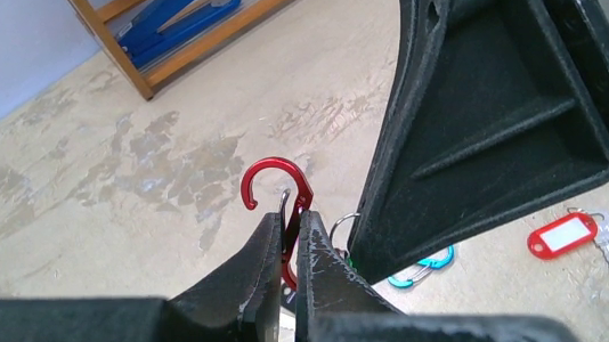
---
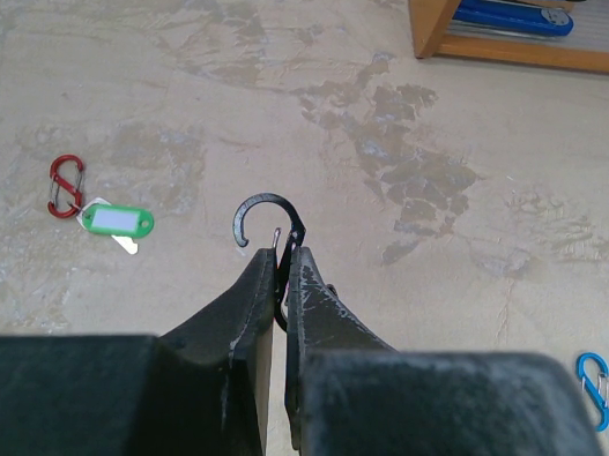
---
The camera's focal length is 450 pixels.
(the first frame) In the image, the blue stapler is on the left.
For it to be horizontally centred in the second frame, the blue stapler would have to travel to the left.
